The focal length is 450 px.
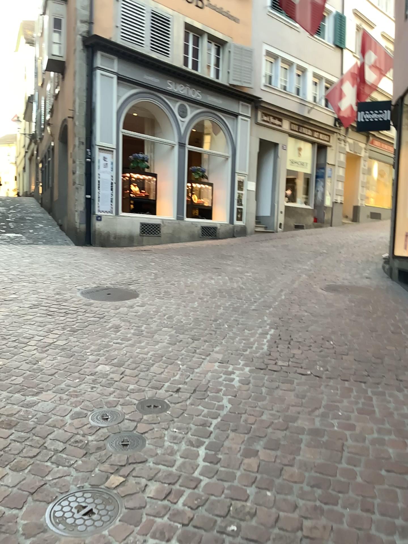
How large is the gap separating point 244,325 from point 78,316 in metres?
1.61

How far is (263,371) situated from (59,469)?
163 centimetres

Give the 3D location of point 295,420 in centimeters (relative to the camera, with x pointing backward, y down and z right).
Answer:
(-255, 87, 52)

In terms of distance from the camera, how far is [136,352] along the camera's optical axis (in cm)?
356

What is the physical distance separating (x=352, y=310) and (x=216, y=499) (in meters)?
3.48

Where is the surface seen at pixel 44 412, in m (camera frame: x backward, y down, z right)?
(-2.56, 0.83, -0.90)

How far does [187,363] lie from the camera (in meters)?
3.42

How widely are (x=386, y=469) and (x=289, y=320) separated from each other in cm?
253

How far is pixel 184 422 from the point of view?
2.53 metres

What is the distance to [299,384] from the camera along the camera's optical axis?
3.03 meters

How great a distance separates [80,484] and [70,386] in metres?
0.97

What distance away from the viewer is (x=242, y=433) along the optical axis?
2.42m

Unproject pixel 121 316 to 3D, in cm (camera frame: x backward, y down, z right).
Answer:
(-447, 50, -81)

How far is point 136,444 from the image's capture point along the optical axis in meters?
2.31

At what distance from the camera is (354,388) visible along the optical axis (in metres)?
2.95

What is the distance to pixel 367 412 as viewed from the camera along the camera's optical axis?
263 centimetres

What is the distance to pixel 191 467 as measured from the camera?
212 cm
